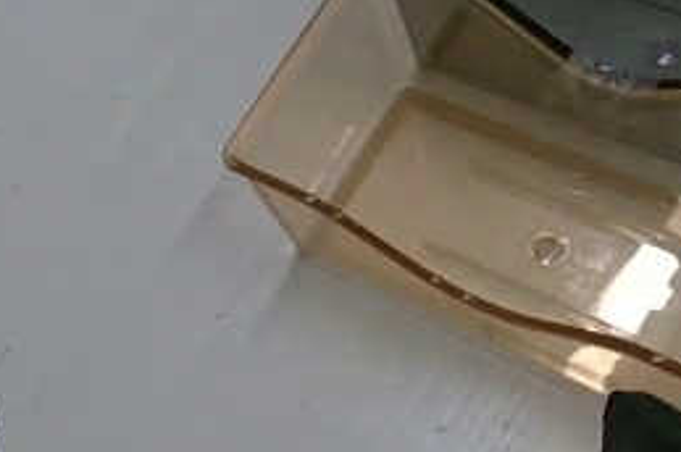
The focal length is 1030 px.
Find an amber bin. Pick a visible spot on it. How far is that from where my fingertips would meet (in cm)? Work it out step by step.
Where the fingertips would meet: pixel (287, 416), depth ≈ 14.9 cm
Amber bin: pixel (632, 237), depth ≈ 32.1 cm
Forward = object depth - fingertip depth = 32.1 - 14.9 = 17.2 cm
Right of the fingertips ≈ 10.1 cm
Down from the fingertips ≈ -3.7 cm
Distance = √(forward² + right² + down²) = √(17.2² + 10.1² + (-3.7)²) = 20.3 cm
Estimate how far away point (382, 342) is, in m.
0.328
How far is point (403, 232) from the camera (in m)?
0.341
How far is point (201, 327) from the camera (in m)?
0.345
